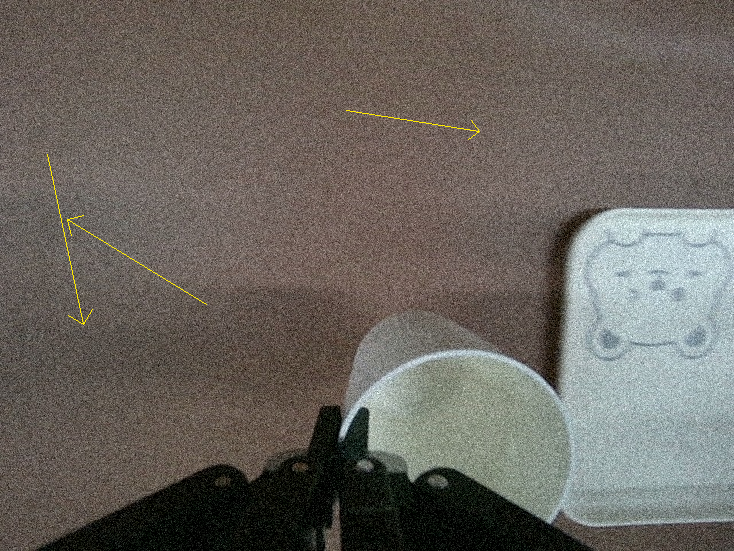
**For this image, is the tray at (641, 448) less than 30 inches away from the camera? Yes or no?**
Yes.

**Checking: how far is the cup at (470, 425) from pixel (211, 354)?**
About 6.9 inches.

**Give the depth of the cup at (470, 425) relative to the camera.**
About 7.8 inches.

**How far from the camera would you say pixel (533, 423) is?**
About 6.3 inches.

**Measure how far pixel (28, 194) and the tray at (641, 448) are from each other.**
About 17.3 inches.

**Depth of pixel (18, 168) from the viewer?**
About 10.5 inches.

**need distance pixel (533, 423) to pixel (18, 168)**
About 12.5 inches.

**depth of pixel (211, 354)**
About 11.4 inches.

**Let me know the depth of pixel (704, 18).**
About 11.1 inches.

